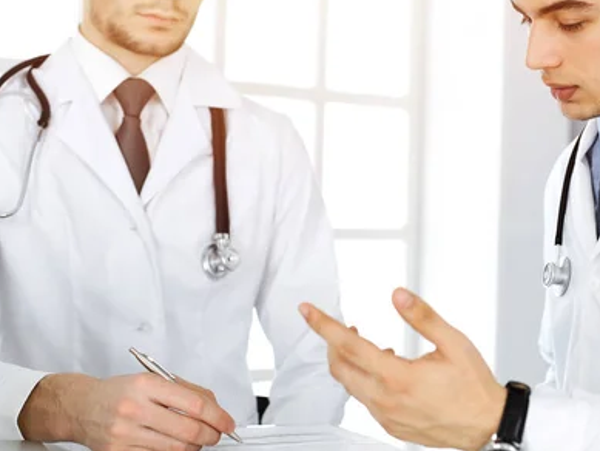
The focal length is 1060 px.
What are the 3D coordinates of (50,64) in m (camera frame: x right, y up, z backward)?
(-0.41, 0.27, -1.77)

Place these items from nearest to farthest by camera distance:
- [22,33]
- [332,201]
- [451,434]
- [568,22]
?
1. [451,434]
2. [568,22]
3. [22,33]
4. [332,201]

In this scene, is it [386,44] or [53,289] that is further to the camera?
[386,44]

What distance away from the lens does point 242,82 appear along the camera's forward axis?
259cm

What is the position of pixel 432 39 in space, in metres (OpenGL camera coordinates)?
(0.35, 0.49, -2.80)

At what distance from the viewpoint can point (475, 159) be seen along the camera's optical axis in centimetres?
264

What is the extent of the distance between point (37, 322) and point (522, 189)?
1.33 metres

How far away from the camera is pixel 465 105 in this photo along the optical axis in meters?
2.69

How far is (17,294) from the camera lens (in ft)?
5.43

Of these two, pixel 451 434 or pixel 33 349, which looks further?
pixel 33 349

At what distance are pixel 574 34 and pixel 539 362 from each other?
1.30 meters

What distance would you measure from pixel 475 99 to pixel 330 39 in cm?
41

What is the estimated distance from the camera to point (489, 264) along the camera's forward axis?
2.59m

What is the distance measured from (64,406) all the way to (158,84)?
2.28 ft

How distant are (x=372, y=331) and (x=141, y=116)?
4.06 feet

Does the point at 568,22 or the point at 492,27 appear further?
the point at 492,27

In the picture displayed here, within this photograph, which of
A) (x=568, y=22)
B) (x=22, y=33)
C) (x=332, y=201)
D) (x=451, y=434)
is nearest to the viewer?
(x=451, y=434)

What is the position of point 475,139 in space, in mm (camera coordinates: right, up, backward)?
(440, 214, -2641)

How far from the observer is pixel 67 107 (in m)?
1.71

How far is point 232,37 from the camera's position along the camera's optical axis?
8.47ft

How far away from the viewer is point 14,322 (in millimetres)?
1668

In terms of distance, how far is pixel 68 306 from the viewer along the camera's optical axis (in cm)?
166

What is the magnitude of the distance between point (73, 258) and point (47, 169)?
14 centimetres
